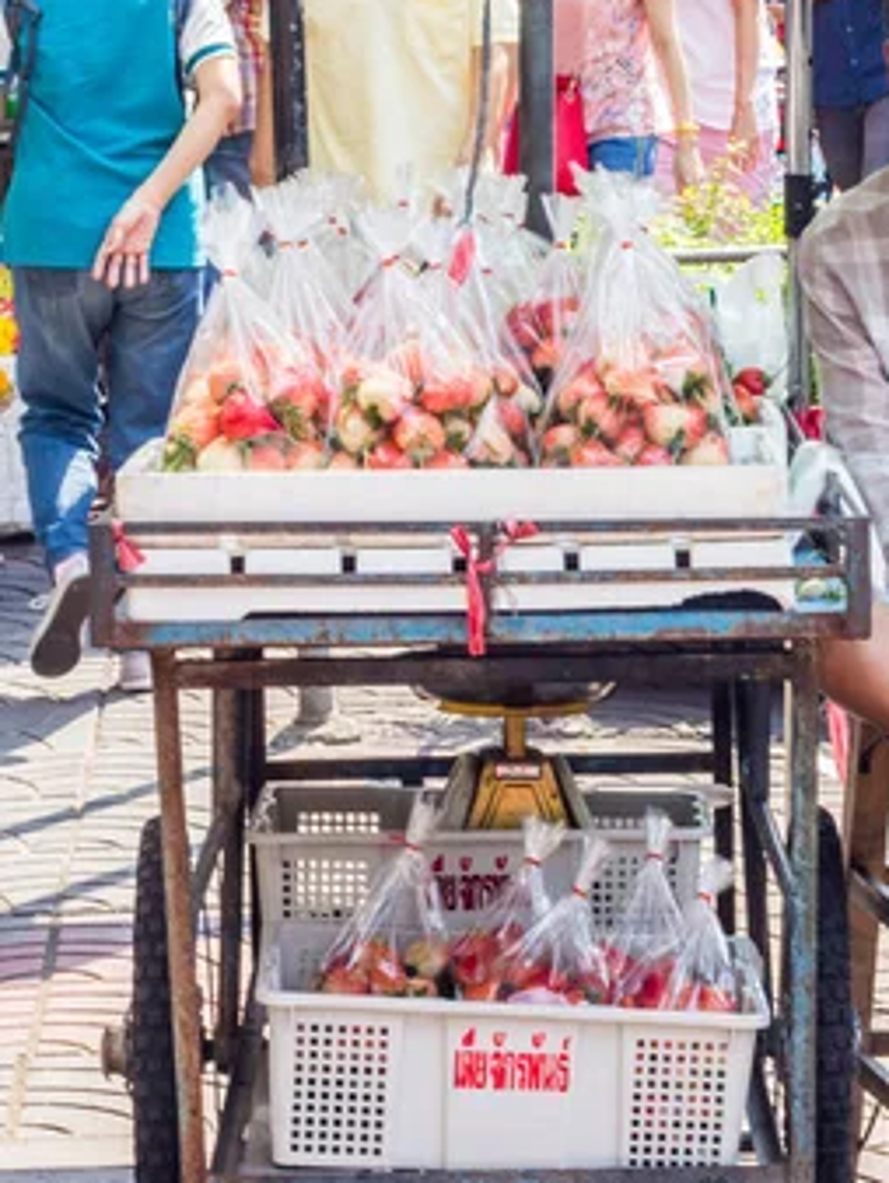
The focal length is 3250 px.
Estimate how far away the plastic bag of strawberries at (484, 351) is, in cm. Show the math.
Edges: (455, 224), (511, 467)
True size ≈ 31.0 cm
Apparent size = sqrt((511 - 455)^2 + (467 - 224)^2) = 249 px
Depth = focal length * true size / apparent size = 3250 * 31.0 / 249 = 404.6 cm
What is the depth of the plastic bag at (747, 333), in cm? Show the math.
Edges: (751, 257), (754, 416)
True size ≈ 21.8 cm
Apparent size = sqrt((754 - 751)^2 + (416 - 257)^2) = 159 px
Depth = focal length * true size / apparent size = 3250 * 21.8 / 159 = 445.6 cm
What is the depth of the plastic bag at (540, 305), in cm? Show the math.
Edges: (577, 196), (537, 382)
True size ≈ 24.5 cm
Apparent size = sqrt((577 - 537)^2 + (382 - 196)^2) = 190 px
Depth = focal length * true size / apparent size = 3250 * 24.5 / 190 = 419.1 cm
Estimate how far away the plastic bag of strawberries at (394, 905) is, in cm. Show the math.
Edges: (423, 794), (364, 996)
True size ≈ 25.6 cm
Apparent size = sqrt((423 - 364)^2 + (996 - 794)^2) = 210 px
Depth = focal length * true size / apparent size = 3250 * 25.6 / 210 = 396.2 cm
